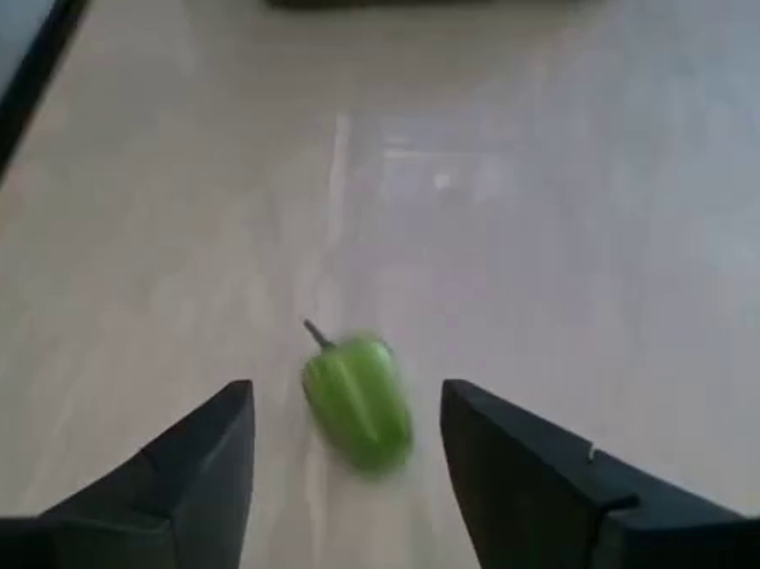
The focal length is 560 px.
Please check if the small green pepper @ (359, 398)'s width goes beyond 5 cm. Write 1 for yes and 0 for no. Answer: 0
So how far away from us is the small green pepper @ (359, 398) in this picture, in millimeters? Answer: ~145 mm
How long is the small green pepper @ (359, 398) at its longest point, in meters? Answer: ~0.038 m
